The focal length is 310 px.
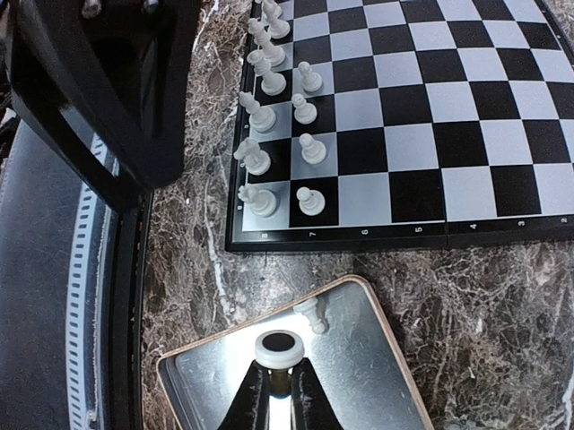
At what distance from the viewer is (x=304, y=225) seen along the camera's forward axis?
18.9 centimetres

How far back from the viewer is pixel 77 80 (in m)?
0.07

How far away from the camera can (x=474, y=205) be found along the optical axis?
6.02 inches

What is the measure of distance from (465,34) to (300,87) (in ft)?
0.45

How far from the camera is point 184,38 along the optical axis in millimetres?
92

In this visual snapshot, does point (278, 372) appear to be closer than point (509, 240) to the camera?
Yes

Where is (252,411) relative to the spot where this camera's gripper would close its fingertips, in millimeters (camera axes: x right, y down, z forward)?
(-7, -5, -30)

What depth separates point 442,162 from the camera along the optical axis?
16.5cm

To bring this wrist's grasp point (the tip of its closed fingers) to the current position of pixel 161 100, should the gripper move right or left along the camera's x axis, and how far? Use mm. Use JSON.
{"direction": "left", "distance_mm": 39}

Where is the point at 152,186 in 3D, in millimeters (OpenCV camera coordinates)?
(-40, -9, 92)

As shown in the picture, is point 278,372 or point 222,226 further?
point 222,226

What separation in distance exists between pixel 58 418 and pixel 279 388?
375mm

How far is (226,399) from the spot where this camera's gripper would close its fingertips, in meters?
0.13

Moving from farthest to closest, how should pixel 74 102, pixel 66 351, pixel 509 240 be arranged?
pixel 66 351 > pixel 509 240 > pixel 74 102

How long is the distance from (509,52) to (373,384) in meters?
0.25

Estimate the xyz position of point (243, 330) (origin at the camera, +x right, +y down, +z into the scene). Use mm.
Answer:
(-24, 80, 203)

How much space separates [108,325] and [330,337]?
0.21m

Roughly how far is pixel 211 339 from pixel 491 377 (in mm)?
193

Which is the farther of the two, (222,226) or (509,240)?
(222,226)

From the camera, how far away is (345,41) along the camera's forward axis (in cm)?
21.1

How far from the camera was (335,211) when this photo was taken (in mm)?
184

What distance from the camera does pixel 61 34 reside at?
60mm

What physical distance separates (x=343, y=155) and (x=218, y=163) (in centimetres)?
10.6

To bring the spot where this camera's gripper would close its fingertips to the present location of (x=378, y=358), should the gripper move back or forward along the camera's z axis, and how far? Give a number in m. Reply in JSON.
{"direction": "forward", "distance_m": 0.073}

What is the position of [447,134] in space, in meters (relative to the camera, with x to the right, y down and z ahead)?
(0.105, -0.050, 0.167)

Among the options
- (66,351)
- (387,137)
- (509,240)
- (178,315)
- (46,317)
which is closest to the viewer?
(509,240)

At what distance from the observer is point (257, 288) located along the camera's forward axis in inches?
8.19
